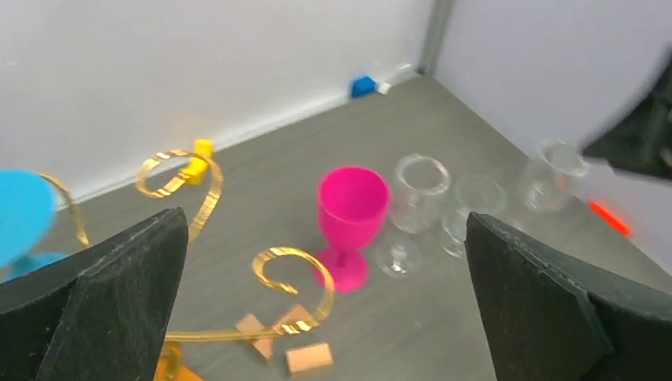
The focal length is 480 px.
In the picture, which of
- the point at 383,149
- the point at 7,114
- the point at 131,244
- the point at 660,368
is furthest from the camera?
the point at 383,149

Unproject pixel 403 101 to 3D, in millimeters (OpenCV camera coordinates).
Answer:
(131, -173, 927)

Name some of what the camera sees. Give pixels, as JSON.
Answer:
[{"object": "wine glass rack", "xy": [186, 177]}, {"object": "pink goblet", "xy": [353, 216]}]

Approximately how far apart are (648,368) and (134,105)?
28.17 inches

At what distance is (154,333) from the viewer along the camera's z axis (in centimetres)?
12.4

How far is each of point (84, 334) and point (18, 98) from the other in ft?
2.021

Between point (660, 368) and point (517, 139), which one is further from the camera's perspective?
point (517, 139)

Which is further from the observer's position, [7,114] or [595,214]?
[595,214]

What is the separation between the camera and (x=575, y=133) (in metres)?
0.788

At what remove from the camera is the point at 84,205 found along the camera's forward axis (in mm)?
709

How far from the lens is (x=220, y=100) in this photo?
0.770m

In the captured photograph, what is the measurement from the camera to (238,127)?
32.78 inches

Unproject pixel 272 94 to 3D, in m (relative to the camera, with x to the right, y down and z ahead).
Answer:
(-0.111, -0.168, 0.826)

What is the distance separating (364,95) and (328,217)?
453mm

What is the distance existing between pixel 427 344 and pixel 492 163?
0.363 meters

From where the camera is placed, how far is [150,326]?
122 mm

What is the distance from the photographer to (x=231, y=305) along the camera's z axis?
2.063 feet

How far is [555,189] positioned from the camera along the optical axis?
60.9 centimetres
